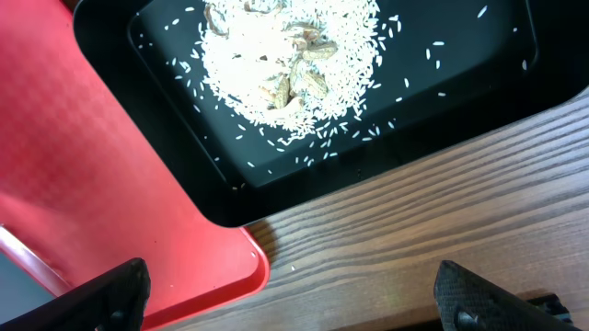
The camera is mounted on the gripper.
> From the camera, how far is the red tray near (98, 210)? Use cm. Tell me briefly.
31.4 centimetres, roughly.
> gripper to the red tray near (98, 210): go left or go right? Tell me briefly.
Left, that's it.
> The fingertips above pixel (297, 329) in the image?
Yes.
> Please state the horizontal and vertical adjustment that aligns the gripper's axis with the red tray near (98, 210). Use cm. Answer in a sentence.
The gripper should go 20.6 centimetres to the left and 10.3 centimetres down.
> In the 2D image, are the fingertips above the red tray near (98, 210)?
No.
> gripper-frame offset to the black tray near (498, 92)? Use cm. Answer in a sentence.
It's 14.0 centimetres to the right, 3.2 centimetres up and 13.3 centimetres forward in the gripper's frame.
